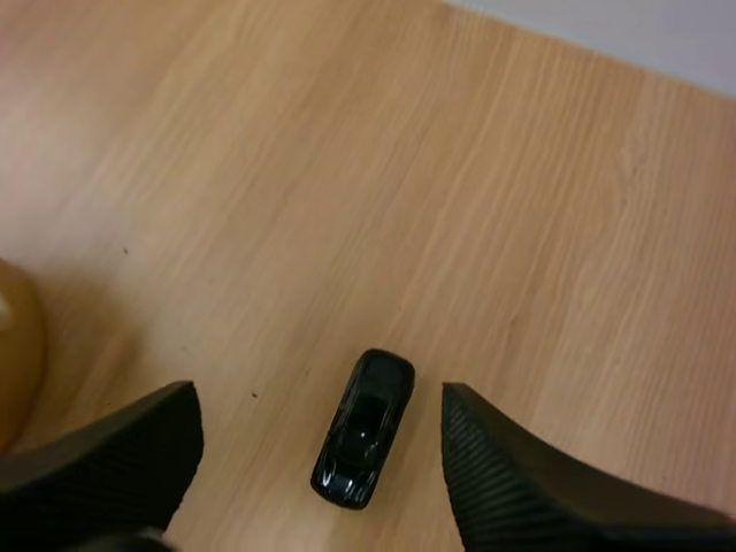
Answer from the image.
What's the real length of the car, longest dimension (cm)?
6.6
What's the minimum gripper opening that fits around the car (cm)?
2.7
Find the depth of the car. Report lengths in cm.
18.7
